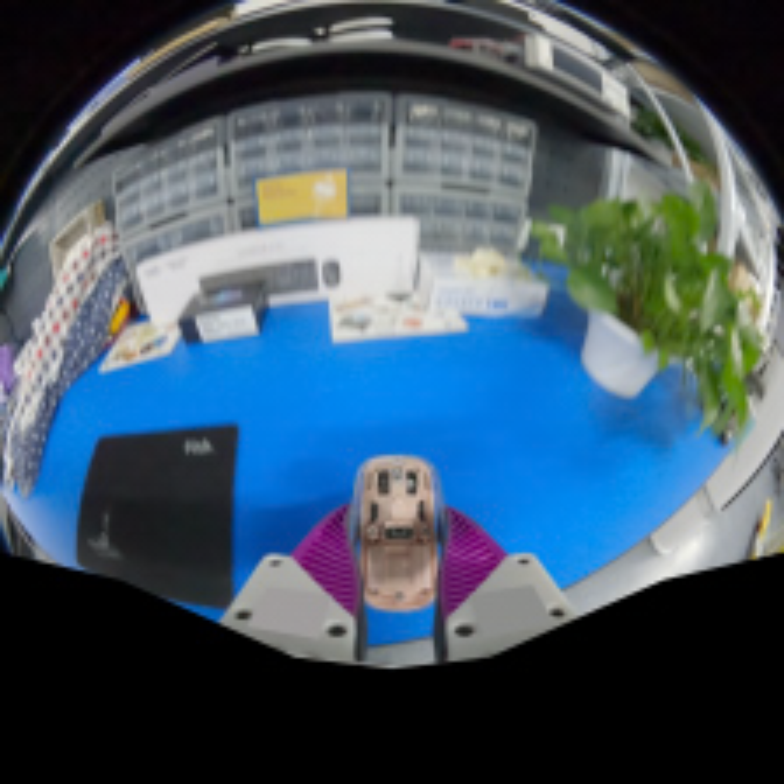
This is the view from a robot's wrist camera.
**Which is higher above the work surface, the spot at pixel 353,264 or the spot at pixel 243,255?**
the spot at pixel 243,255

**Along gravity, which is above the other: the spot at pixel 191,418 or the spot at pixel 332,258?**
the spot at pixel 332,258

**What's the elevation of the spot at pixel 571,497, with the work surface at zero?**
0.0 cm

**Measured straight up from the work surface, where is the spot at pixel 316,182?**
21.7 cm

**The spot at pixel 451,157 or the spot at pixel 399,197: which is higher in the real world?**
the spot at pixel 451,157

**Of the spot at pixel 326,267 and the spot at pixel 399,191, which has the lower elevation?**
the spot at pixel 326,267

